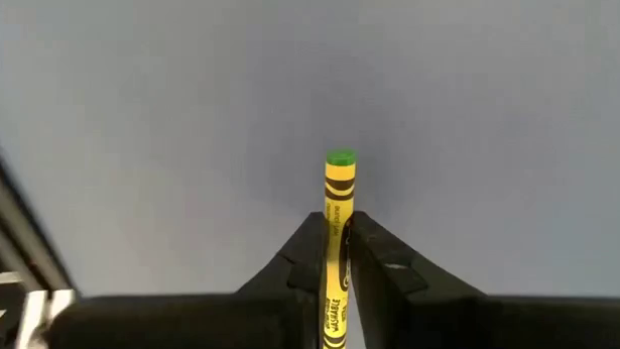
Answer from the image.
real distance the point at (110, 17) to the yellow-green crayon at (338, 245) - 0.09 meters.
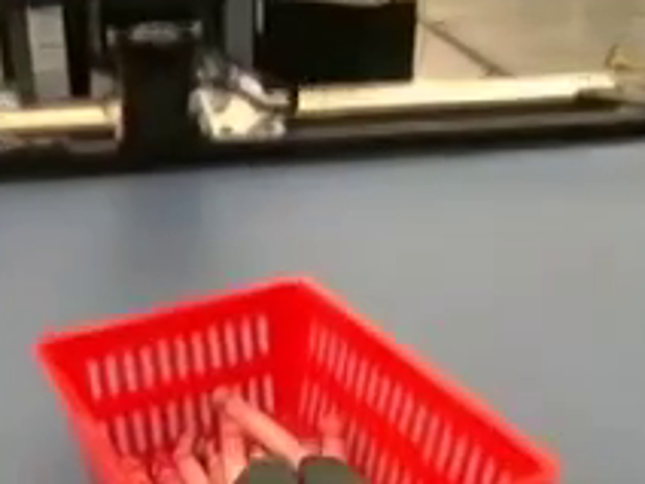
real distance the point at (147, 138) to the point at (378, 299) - 0.25 meters.
